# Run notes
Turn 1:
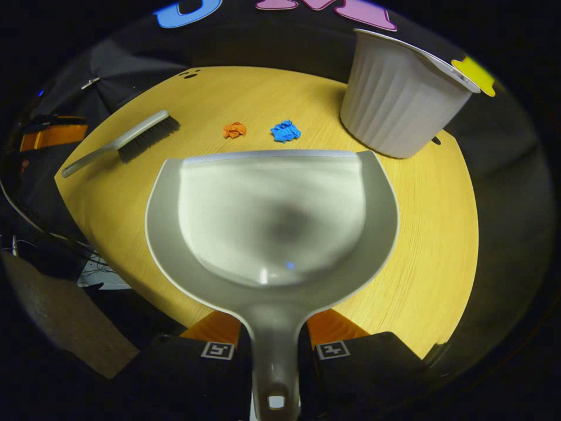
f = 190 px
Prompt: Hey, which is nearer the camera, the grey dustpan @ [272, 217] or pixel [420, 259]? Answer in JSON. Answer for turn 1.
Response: {"estimate": "grey dustpan @ [272, 217]"}

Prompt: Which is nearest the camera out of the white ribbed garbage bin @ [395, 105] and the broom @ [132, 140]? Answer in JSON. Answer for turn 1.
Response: {"estimate": "white ribbed garbage bin"}

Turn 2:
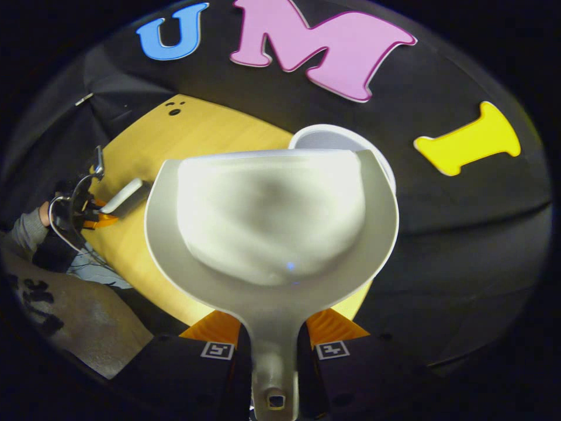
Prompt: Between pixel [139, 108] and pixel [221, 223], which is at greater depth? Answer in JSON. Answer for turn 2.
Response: {"estimate": "pixel [139, 108]"}

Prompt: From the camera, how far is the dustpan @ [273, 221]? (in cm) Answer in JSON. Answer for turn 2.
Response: {"estimate_cm": 17.3}

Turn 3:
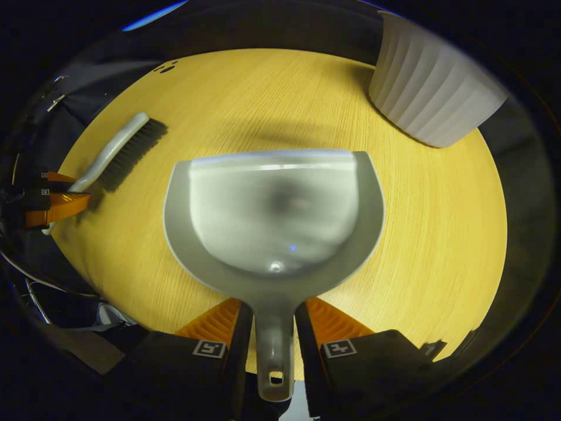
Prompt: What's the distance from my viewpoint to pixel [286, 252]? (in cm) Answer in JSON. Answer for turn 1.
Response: {"estimate_cm": 16.3}

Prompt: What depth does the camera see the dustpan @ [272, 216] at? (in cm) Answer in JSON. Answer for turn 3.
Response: {"estimate_cm": 17.4}

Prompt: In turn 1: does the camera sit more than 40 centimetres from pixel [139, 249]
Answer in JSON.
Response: {"estimate": false}

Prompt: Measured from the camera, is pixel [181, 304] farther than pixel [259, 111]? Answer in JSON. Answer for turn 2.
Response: {"estimate": false}

